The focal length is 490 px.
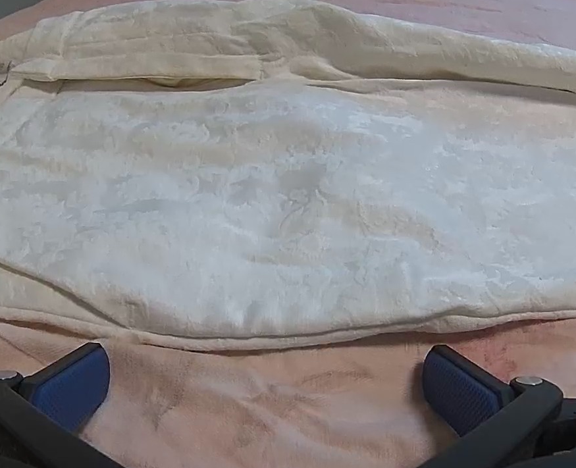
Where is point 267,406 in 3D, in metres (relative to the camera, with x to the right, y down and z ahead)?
(-0.005, 0.046, 0.129)

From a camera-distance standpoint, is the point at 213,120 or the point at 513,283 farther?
the point at 213,120

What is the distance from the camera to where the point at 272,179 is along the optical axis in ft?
0.67

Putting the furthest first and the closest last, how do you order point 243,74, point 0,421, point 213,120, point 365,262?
point 243,74 > point 213,120 > point 365,262 > point 0,421

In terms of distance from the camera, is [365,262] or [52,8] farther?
[52,8]

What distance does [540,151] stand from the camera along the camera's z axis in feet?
0.77

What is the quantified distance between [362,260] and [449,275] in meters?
0.03

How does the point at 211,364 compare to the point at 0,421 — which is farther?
the point at 211,364

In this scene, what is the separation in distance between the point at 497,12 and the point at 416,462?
54.0cm

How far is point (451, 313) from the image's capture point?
14.2 centimetres

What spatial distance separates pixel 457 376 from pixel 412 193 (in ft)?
0.31

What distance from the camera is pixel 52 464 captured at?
6.6 centimetres

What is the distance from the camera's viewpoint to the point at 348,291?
14.9cm

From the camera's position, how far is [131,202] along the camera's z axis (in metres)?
0.19

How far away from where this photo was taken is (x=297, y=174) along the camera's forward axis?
204mm

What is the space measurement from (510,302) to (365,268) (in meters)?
0.05

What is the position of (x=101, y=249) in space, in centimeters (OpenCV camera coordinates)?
(-6.5, 0.5, 16.5)

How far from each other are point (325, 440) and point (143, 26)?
27.4 cm

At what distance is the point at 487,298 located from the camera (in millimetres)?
144

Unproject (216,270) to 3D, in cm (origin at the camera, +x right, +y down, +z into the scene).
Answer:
(-2.3, 1.2, 15.9)

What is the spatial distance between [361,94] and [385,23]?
0.05 meters

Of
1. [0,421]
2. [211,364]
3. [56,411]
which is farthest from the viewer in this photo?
[211,364]

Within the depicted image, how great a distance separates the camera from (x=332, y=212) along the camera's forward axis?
18.4cm
